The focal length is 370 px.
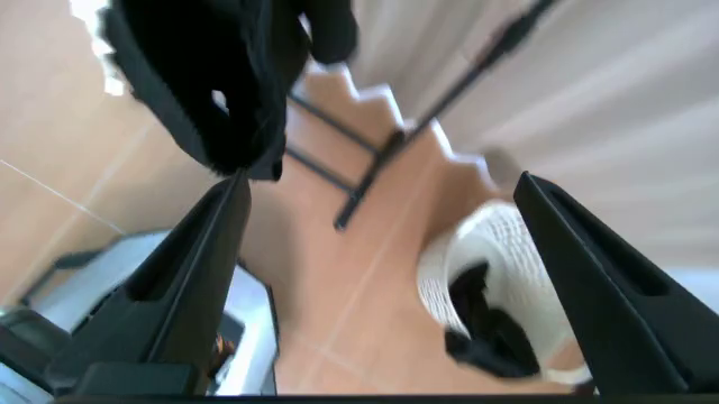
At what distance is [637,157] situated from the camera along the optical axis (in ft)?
2.781

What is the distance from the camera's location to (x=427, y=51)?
3.173 feet

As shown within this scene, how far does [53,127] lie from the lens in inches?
42.52

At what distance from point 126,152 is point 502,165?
1.207m

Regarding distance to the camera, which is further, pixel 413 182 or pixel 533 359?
pixel 413 182

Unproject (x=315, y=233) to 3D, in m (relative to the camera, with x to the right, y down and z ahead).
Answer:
(-0.136, 0.103, 1.196)

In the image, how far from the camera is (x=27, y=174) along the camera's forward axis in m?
1.038

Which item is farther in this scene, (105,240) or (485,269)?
(485,269)

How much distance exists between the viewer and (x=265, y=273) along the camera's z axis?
45.19 inches

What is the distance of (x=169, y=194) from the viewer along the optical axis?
1123 millimetres

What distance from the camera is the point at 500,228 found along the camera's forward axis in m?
1.141

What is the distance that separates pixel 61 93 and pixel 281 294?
35.99 inches

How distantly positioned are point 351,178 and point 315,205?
154mm

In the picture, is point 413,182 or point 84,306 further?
point 413,182

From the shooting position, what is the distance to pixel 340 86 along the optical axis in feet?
4.233

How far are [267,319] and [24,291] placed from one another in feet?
2.312

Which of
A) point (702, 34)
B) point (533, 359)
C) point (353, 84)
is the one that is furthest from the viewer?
point (353, 84)

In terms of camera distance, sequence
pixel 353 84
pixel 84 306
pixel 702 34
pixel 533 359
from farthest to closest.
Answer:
pixel 353 84, pixel 533 359, pixel 84 306, pixel 702 34

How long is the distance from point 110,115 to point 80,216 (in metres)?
0.322

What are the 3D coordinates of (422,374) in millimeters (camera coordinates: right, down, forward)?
(217, 564, 1194)

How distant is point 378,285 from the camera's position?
1210 millimetres

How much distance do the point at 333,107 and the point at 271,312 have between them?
2.377 feet

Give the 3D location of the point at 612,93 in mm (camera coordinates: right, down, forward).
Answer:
(542, -231, 766)
